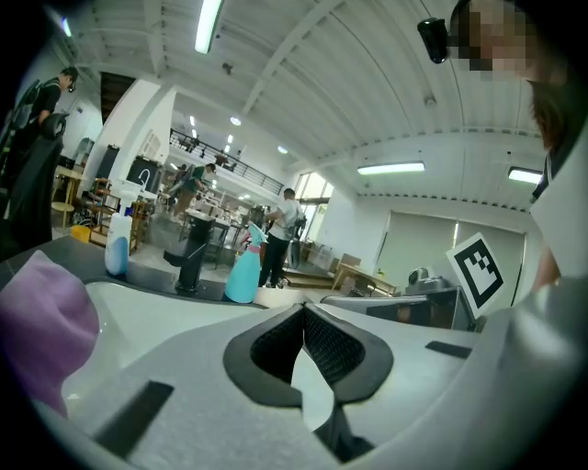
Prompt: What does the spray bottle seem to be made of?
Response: It seems to be made of plastic.

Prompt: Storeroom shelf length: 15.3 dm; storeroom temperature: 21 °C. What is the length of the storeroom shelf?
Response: 15.3 dm

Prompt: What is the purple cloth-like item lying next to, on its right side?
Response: A white basin-like surface

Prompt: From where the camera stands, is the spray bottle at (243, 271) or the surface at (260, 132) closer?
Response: The spray bottle at (243, 271).

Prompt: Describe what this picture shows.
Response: A wide-angle view from above a black-tipped gripper shows a counter with bottles and a purple item, with several people in a large white workshop-like room behind it.

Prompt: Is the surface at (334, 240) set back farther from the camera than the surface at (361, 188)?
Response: Yes.

